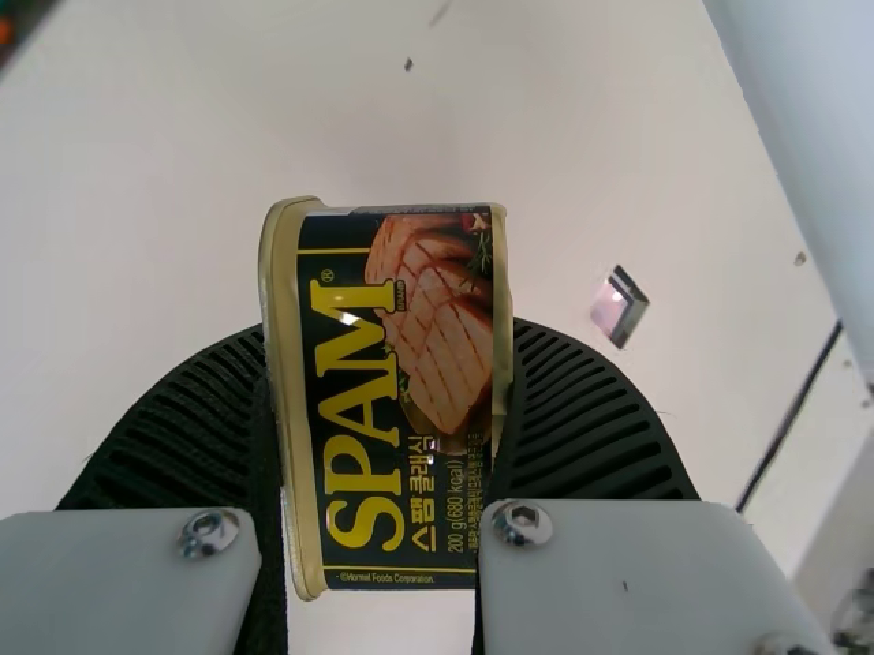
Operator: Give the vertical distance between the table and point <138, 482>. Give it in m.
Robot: 0.203 metres
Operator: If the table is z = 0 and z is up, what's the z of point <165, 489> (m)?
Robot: 0.206 metres
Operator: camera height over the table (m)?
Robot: 0.288 metres
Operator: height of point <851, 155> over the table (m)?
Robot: 0.044 metres
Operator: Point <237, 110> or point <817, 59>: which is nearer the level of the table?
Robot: point <237, 110>
